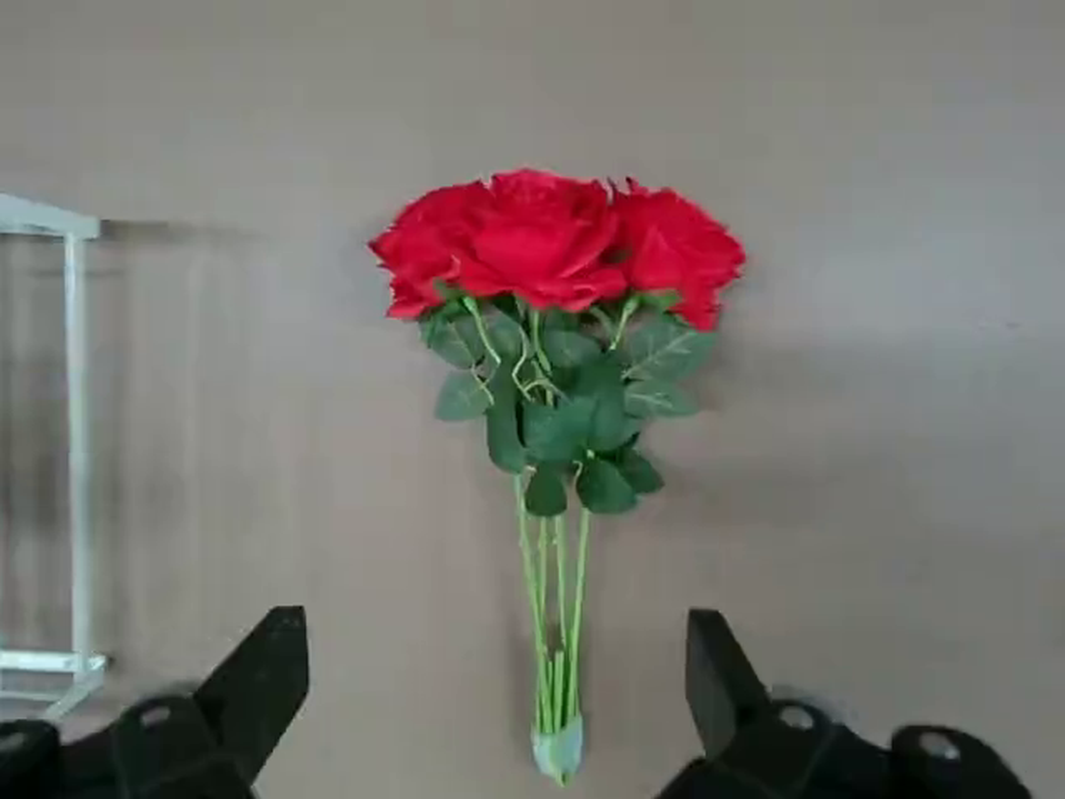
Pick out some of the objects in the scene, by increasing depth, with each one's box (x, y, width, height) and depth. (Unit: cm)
red rose bouquet: [369, 170, 375, 612], 36.5 cm
white metal frame: [0, 193, 106, 526], 43.4 cm

